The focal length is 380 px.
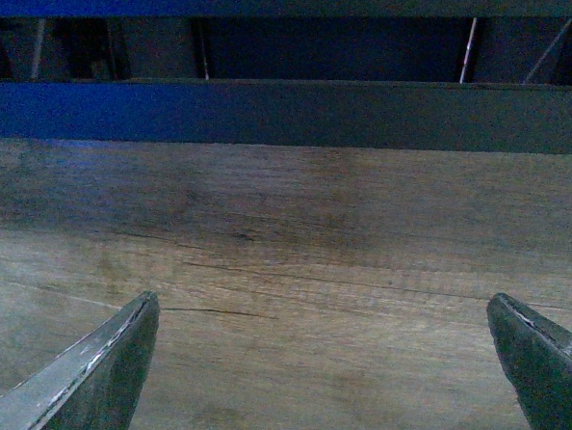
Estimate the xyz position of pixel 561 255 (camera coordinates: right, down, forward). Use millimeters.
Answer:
(151, 22, 207)

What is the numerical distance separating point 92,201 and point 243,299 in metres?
0.109

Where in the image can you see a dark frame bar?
(289,116)

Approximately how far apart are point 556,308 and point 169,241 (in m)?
0.234

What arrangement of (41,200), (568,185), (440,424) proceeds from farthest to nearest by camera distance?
(440,424), (41,200), (568,185)

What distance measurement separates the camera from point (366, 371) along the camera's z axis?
266 millimetres

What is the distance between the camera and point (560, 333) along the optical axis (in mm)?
80

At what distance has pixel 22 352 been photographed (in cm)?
29.8

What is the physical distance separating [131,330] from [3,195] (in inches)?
8.26

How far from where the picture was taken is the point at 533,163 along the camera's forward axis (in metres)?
0.189

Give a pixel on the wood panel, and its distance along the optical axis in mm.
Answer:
(299, 273), 233 mm

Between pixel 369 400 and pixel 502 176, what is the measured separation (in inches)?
7.32

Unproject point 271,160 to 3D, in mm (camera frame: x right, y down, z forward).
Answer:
(-8, -29, 204)

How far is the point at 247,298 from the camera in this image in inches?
9.70

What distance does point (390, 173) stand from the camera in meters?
0.199

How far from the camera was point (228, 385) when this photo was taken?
28.9 centimetres

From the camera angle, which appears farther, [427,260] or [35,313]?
[35,313]

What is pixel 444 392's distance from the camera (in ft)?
0.876

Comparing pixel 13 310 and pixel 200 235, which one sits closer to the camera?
pixel 200 235
